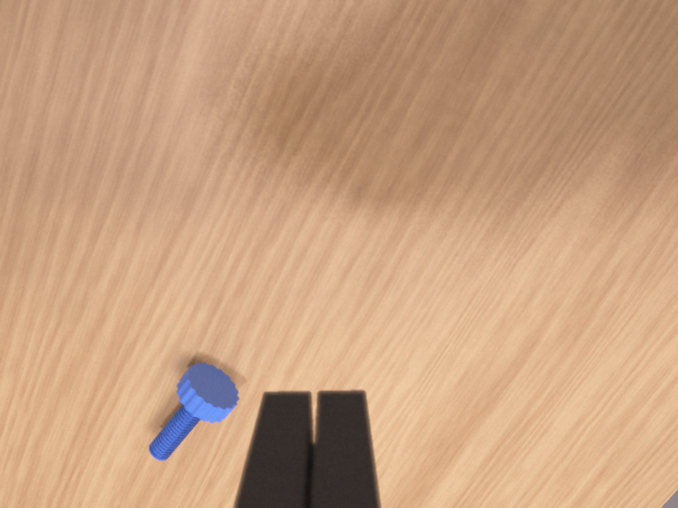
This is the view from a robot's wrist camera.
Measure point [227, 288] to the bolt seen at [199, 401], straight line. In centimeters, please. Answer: 3.6
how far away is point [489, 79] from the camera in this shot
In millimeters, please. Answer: 173
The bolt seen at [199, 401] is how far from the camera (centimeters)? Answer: 19.4
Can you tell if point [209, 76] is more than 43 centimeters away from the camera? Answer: no
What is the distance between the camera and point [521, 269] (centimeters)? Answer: 19.8
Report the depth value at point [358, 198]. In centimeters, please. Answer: 18.7
